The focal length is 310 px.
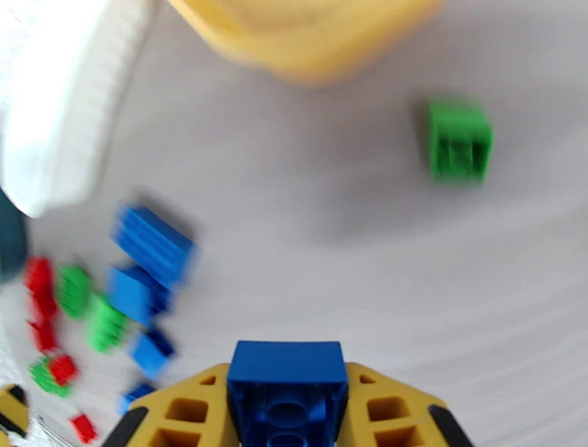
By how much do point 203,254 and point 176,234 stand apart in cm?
2.4

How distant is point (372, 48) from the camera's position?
0.512ft

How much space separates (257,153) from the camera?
0.183 metres

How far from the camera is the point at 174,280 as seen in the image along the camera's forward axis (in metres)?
0.194

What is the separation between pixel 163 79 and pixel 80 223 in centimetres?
15.8

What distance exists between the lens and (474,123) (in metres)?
0.118

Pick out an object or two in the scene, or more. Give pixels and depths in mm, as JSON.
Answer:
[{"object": "small blue studded plastic brick", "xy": [286, 378], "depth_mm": 67}, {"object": "small green brick", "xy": [459, 140], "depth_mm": 127}]

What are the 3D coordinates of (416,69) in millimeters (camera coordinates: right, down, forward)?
(71, -90, 150)

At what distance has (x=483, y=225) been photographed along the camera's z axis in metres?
0.146

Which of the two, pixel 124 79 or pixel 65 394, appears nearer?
pixel 124 79

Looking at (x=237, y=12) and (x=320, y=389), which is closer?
(x=320, y=389)

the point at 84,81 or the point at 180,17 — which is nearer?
the point at 84,81

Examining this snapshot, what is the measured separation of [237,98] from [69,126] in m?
0.133

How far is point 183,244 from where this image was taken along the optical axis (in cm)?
19.4

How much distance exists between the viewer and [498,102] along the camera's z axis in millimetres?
137

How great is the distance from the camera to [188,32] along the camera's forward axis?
0.630ft

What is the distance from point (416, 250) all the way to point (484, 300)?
0.053 m

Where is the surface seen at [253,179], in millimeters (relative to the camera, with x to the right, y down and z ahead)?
(-23, -29, 185)
